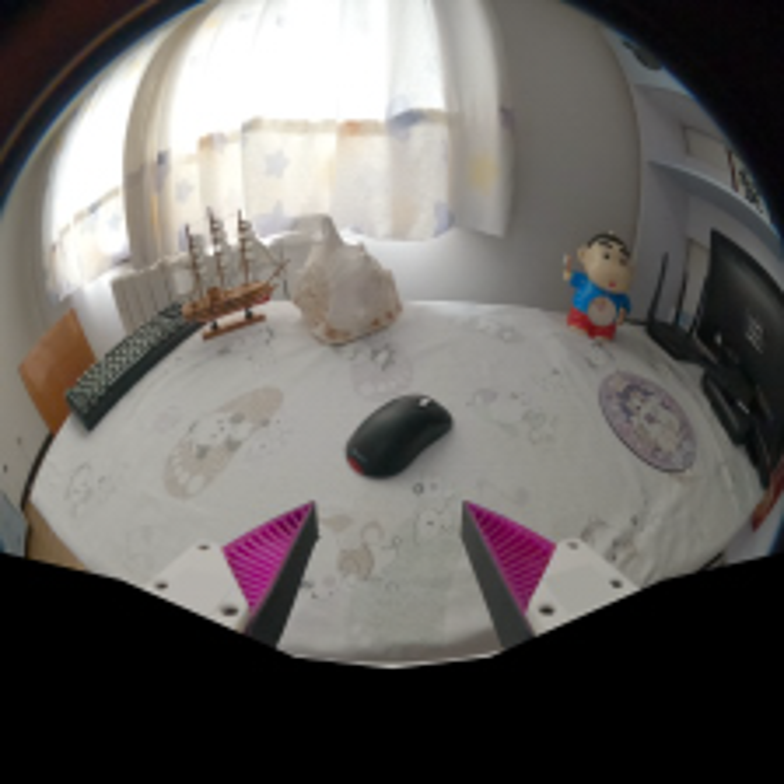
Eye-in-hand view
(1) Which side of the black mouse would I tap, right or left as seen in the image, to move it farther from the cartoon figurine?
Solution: Right
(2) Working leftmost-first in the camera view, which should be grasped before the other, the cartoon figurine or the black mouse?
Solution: The black mouse
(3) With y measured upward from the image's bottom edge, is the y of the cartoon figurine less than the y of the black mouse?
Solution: No
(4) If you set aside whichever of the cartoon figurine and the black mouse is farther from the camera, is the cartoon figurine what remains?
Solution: No
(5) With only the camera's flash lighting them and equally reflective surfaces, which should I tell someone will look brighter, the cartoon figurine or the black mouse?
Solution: The black mouse
